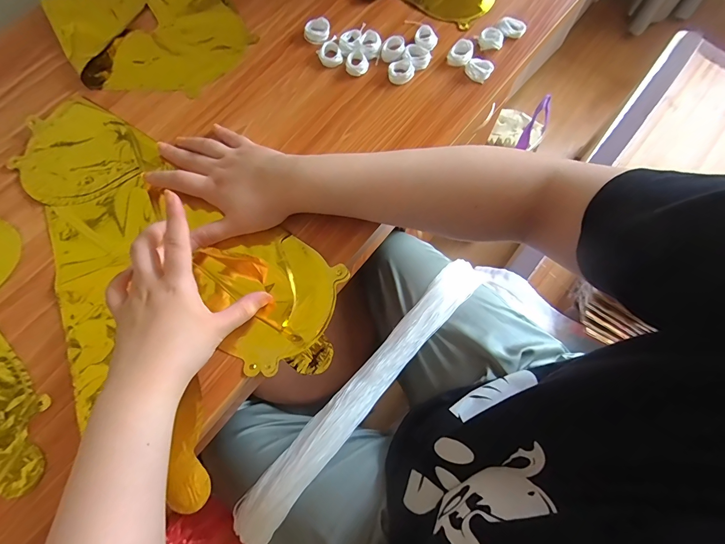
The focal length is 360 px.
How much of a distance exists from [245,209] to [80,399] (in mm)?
223

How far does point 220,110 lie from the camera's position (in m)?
0.424

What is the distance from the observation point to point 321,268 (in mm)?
359

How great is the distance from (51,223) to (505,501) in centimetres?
50.6

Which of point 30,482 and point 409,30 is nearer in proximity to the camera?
point 30,482

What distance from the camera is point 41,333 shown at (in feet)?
1.141

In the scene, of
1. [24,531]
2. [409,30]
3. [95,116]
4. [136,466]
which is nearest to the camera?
[136,466]

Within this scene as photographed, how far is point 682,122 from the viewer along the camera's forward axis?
0.809 m

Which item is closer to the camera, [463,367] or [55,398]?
[55,398]

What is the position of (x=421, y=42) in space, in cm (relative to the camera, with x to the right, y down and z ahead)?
(7.1, -27.8, 44.1)

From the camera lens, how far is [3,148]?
413 mm

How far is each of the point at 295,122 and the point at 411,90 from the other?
0.140 m

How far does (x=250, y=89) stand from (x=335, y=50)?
0.373 feet

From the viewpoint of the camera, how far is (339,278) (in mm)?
356

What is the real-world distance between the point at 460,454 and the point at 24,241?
50.3 cm

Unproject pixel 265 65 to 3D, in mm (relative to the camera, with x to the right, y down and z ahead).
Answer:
(-118, -252, 444)

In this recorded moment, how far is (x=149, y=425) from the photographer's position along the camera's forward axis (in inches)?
10.14

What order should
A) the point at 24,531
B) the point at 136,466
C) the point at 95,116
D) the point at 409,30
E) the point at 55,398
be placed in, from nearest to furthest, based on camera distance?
the point at 136,466 < the point at 24,531 < the point at 55,398 < the point at 95,116 < the point at 409,30

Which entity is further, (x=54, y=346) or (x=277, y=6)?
(x=277, y=6)

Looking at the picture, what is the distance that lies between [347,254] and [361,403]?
24.1cm

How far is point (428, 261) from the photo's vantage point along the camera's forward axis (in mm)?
590

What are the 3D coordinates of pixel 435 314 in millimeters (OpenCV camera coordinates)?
(109, 63, 539)

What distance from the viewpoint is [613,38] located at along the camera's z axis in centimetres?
121.5
